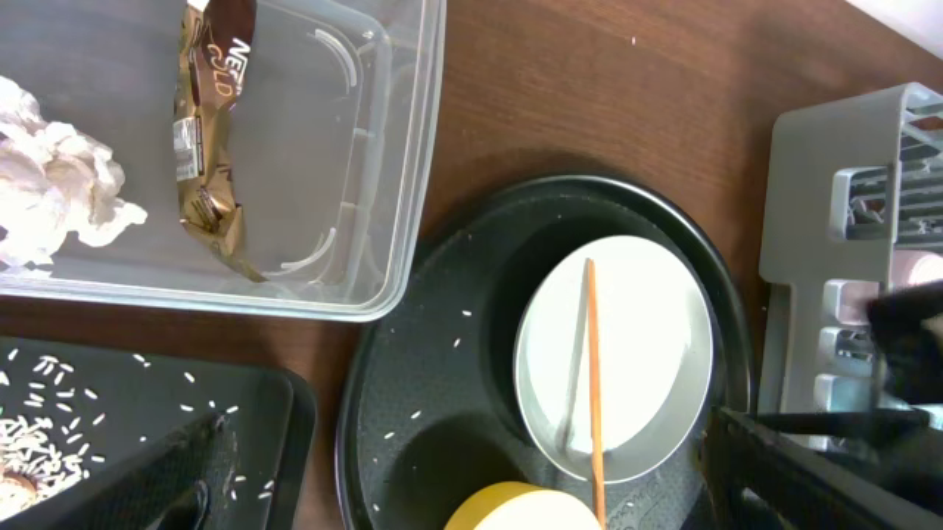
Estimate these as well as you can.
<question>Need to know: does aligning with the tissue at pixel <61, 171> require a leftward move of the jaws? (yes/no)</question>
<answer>Yes</answer>
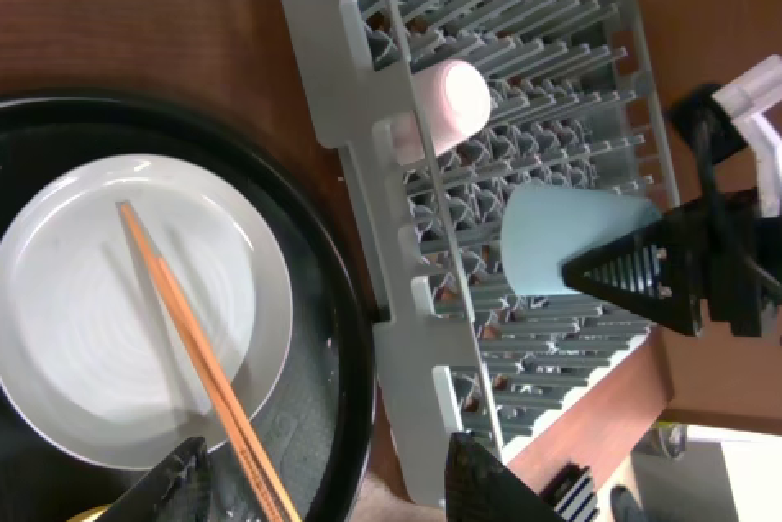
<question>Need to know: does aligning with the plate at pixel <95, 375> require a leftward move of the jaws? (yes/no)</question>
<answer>Yes</answer>
